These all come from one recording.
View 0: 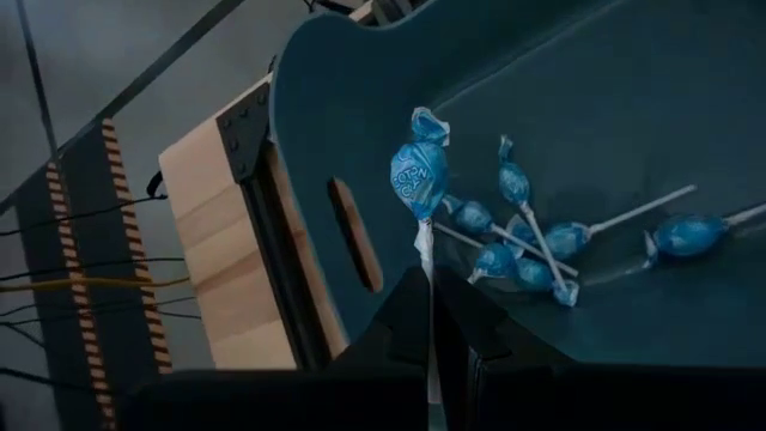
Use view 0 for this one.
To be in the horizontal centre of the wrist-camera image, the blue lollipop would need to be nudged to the left.
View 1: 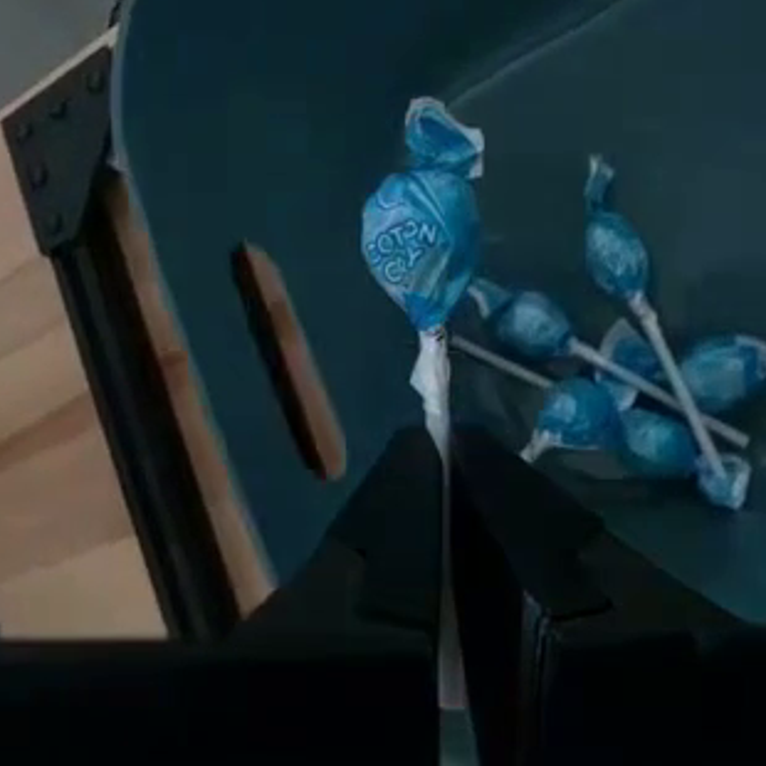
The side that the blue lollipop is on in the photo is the right.
